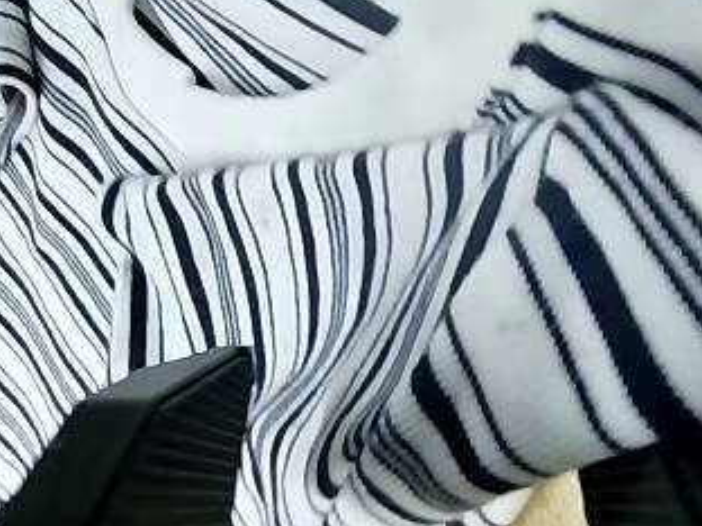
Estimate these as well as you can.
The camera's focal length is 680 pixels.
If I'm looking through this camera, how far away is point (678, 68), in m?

0.072 m

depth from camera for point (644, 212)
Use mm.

66 mm

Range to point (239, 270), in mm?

142 mm

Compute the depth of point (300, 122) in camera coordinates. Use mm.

132 mm

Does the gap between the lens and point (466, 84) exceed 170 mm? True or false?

false

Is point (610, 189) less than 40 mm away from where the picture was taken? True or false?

false

